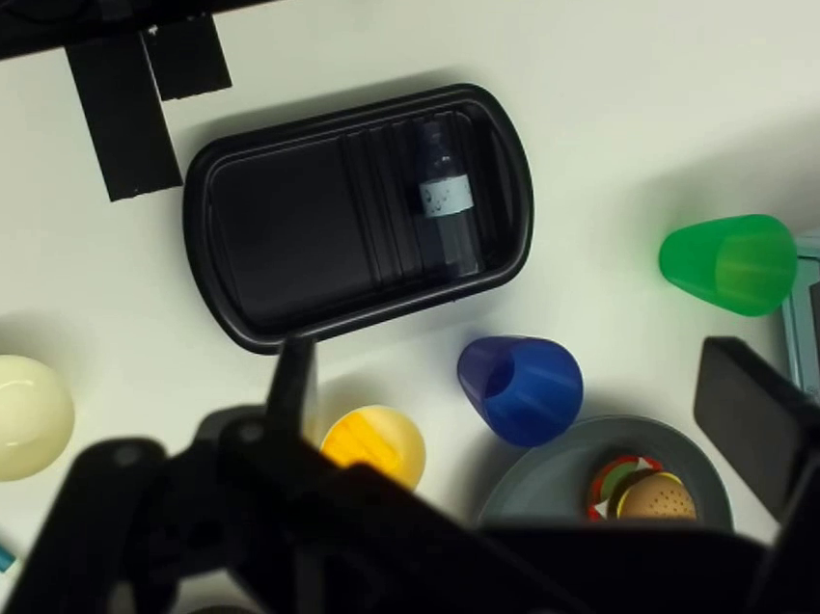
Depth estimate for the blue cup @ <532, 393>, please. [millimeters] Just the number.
487
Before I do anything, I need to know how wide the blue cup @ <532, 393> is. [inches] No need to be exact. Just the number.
3
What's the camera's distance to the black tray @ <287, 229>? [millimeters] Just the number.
515
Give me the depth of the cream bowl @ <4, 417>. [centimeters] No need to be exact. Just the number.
47
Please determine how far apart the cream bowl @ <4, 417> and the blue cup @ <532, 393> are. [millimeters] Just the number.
354
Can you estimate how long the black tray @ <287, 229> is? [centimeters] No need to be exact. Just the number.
26
